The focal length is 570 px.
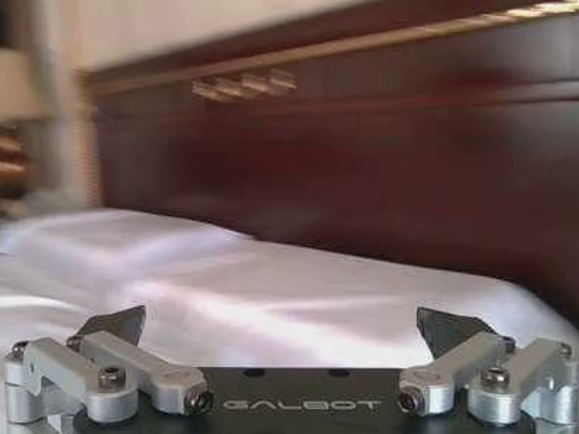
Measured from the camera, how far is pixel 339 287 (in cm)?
96.6

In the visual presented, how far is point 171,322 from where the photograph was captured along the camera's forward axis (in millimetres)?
1008

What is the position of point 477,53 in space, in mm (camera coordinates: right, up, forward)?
(327, 286, 1003)

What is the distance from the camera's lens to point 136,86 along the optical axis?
1.843 meters

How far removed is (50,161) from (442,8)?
2.135 m

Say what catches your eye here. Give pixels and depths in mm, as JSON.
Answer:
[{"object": "dark headboard", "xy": [408, 139], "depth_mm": 1137}]

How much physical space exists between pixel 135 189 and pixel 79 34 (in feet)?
2.451

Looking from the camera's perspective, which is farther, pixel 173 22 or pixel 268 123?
pixel 173 22

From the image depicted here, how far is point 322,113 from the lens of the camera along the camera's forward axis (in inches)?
50.55

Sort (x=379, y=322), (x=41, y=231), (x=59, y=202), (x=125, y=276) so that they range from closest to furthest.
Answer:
(x=379, y=322), (x=125, y=276), (x=41, y=231), (x=59, y=202)

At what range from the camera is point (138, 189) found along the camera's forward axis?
1954 millimetres

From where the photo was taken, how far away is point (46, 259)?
158.8 centimetres

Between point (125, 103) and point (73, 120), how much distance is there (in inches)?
21.81

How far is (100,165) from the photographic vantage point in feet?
7.050

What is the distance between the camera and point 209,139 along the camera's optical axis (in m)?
1.609

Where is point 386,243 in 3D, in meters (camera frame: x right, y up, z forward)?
(0.202, -0.054, 1.221)

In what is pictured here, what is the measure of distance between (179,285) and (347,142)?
48.2cm

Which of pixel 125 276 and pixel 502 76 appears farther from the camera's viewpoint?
pixel 125 276
